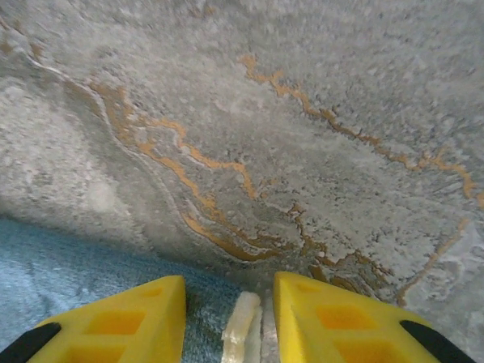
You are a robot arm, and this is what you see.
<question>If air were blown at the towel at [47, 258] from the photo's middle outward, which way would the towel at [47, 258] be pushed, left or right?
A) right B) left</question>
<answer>B) left</answer>
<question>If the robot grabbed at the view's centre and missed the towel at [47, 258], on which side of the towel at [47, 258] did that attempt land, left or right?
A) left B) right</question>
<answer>B) right</answer>
